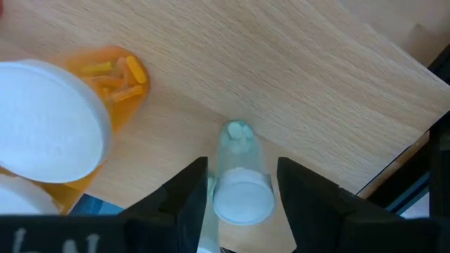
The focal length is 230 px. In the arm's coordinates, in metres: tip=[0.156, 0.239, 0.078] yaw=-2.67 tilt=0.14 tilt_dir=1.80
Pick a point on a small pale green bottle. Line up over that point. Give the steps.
Small pale green bottle: pixel (239, 172)
Where the gripper would land: (246, 164)
Offset right in the picture: about -0.004 m
Offset up in the picture: about 0.005 m, after correcting for the viewing angle (in raw pixels, the point is below the landing spot)
Picture right, in the arm's axes = (cos(yaw), sin(yaw)) = (cos(-2.67), sin(-2.67)) = (-0.891, -0.454)
Picture up, in the arm's axes = (-sin(yaw), cos(yaw)) = (0.454, -0.891)
Move = offset right * picture right + offset up * picture up = -0.004 * (-0.891, -0.454) + 0.005 * (0.454, -0.891) = (0.006, -0.003) m
Goal = tip + move = (0.156, 0.239) + (0.006, -0.003) = (0.162, 0.236) m
Distance to move = sqrt(0.006^2 + (-0.003)^2) = 0.007 m
Lined up before the move (within 0.02 m)? 0.007 < 0.02, so yes
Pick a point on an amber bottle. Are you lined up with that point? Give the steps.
Amber bottle: pixel (115, 77)
Where the gripper would land: (246, 164)
Offset right in the picture: about -0.071 m
Offset up in the picture: about 0.032 m
Picture right, in the arm's axes = (cos(yaw), sin(yaw)) = (cos(-2.67), sin(-2.67)) = (-0.891, -0.454)
Picture up, in the arm's axes = (-sin(yaw), cos(yaw)) = (0.454, -0.891)
Move = offset right * picture right + offset up * picture up = -0.071 * (-0.891, -0.454) + 0.032 * (0.454, -0.891) = (0.078, 0.004) m
Goal = tip + move = (0.156, 0.239) + (0.078, 0.004) = (0.234, 0.243) m
Distance to move = sqrt(0.078^2 + 0.004^2) = 0.078 m
Lined up (within 0.02 m)? 0.078 >= 0.02, so no
